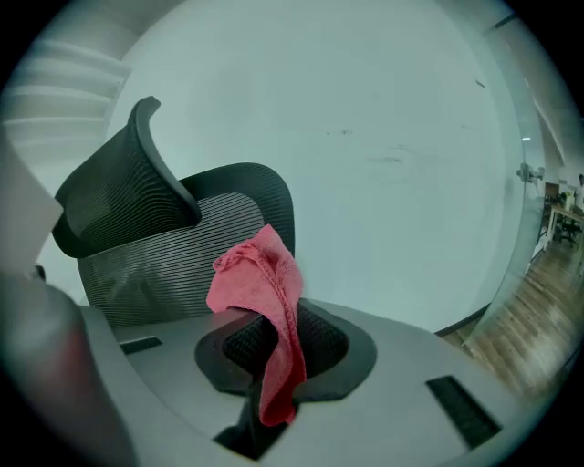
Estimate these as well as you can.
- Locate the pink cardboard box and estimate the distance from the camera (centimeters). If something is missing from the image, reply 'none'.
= none
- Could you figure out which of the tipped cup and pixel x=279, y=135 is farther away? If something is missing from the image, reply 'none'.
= none
